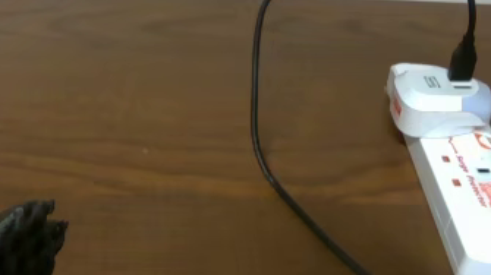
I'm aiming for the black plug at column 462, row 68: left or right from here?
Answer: right
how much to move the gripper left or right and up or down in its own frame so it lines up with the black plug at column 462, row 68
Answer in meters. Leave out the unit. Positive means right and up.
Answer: 0.134, -0.073
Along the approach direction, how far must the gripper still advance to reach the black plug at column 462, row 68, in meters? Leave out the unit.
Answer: 0.247
